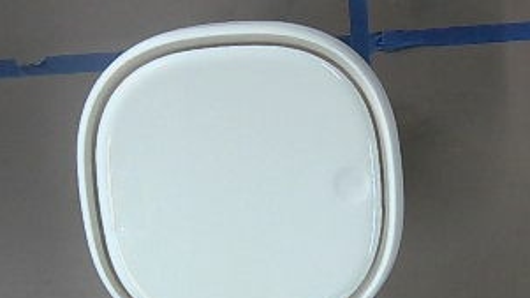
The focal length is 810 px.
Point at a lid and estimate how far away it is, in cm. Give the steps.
Position in the image: (240, 182)
Edges: (82, 196), (398, 168)
Size in pixels = sqrt((398 - 82)^2 + (196 - 168)^2) = 317 px
Physical size ≈ 12.9 cm
Depth = focal length * physical size / size in pixels = 810 * 12.9 / 317 = 33.0 cm
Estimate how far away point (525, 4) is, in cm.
45.3
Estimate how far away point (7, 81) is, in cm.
45.2
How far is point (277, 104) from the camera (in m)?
0.324
